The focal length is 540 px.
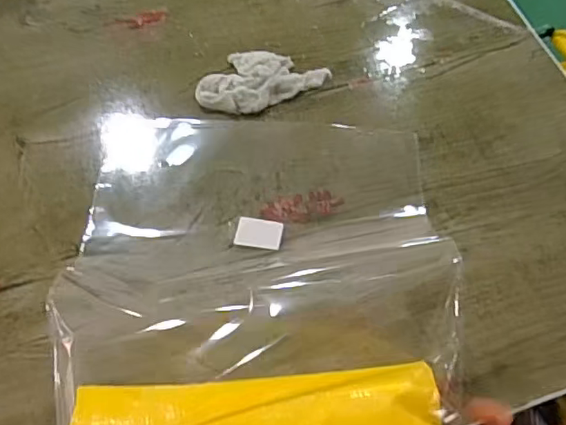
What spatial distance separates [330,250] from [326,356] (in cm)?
8.8

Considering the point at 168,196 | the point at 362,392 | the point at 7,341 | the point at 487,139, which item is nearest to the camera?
the point at 362,392

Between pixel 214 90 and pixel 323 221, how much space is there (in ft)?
0.568

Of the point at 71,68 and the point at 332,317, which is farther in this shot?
the point at 71,68

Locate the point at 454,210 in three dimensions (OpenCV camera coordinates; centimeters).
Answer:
(15.8, -0.2, 49.7)

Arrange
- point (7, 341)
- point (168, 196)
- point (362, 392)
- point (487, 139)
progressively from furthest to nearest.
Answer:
1. point (487, 139)
2. point (168, 196)
3. point (7, 341)
4. point (362, 392)

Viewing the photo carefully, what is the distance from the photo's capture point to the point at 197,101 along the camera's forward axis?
0.534 m

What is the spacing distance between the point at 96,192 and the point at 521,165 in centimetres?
40.1

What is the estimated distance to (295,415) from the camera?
336 millimetres

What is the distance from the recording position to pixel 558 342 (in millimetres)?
443

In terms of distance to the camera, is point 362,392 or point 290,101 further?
point 290,101

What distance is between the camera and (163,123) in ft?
1.735

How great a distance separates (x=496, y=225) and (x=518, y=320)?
0.290 ft

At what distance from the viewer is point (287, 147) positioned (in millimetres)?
520

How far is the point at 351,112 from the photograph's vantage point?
0.548 metres

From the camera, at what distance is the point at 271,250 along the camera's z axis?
46.1 centimetres

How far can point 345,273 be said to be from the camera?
0.448 meters

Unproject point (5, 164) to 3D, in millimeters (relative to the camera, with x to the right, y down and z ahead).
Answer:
(-253, -44, 494)

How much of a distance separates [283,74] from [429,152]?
0.544ft

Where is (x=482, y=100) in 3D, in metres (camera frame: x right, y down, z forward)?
(0.208, -0.117, 0.565)

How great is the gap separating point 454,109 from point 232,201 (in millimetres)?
251

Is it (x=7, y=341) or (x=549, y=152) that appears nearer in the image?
(x=7, y=341)

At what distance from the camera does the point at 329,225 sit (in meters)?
0.480
